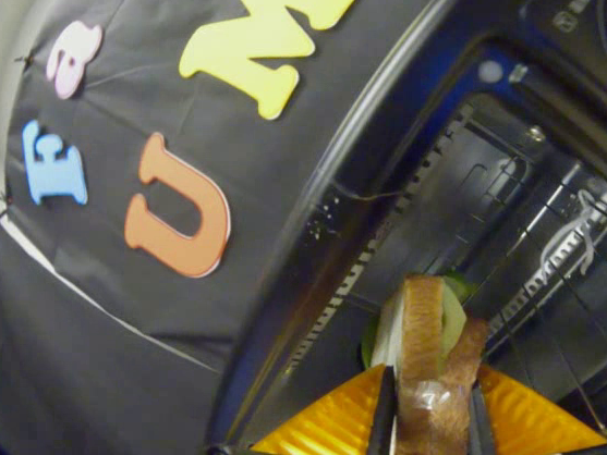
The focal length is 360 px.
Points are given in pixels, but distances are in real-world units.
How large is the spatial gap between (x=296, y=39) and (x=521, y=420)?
0.651 metres

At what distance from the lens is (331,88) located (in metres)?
0.554

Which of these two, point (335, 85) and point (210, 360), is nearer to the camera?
point (335, 85)

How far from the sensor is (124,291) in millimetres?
966

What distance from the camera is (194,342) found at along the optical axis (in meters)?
0.921

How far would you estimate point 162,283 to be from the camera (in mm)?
881

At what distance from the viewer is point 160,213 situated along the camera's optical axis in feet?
2.662

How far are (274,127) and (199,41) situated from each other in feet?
0.986

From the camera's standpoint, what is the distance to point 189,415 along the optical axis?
2.691 feet

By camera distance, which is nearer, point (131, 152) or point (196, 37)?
point (196, 37)

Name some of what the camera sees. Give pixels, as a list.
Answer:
- black toaster oven [551,157]

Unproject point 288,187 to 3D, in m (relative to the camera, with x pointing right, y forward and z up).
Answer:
(-0.030, 0.650, 0.081)

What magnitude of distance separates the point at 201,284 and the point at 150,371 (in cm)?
37.3

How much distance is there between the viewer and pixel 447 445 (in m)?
0.094

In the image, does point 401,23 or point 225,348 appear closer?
point 401,23

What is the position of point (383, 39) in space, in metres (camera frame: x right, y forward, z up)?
(0.098, 0.486, 0.342)

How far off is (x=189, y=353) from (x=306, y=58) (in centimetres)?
90.0

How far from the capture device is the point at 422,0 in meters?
0.431
